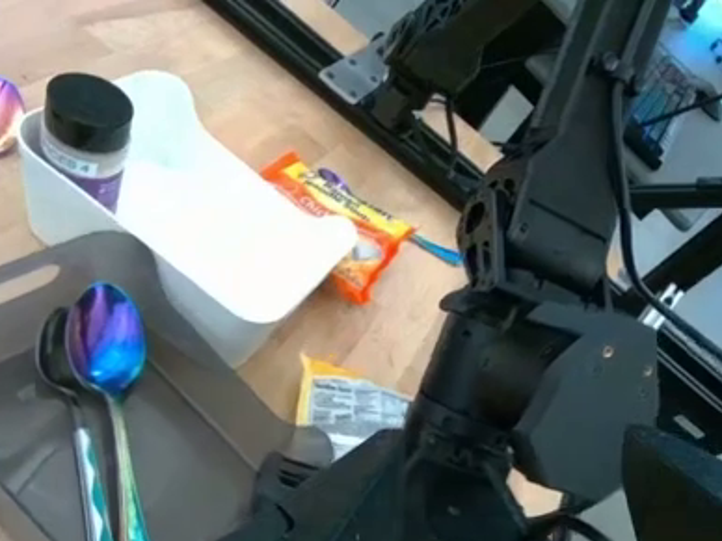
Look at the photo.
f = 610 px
the iridescent spoon @ (53, 365) axial distance ahead of gripper: 233 mm.
the iridescent spoon @ (53, 365) left-right offset from the jaws: Left: 250 mm.
